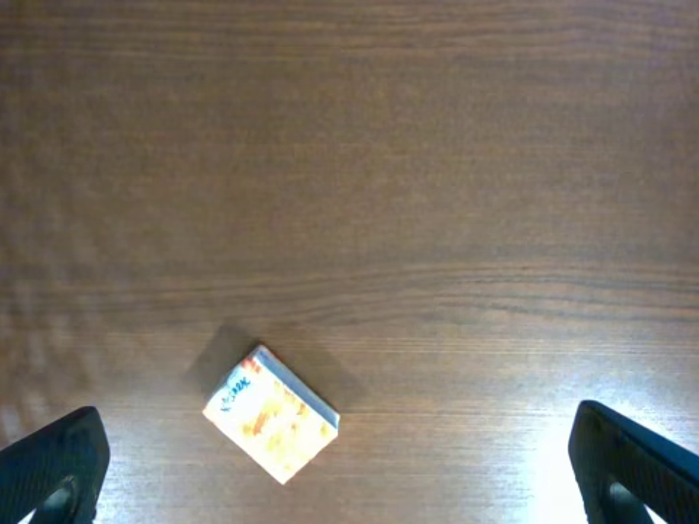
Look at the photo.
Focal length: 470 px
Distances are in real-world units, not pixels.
How far are the spot at (139, 342) and the spot at (663, 122) from each other?
=> ~369 mm
i need the depth for the spot at (350, 475)
=> ~329 mm
What's the length of the vector from the spot at (350, 475) to the spot at (99, 355)?
=> ~192 mm
Give the depth of the spot at (663, 122) relative to the camera.
=> ~297 mm
how far is the spot at (278, 178) from the spot at (622, 134) in real life
=> ~219 mm
Can you tell how far the spot at (622, 134) is from the camera?
=> ~299 mm
What's the distance to the spot at (139, 342) from the camera position?
=> ~318 mm
What is the depth value of the spot at (278, 178)?
=> ~304 mm
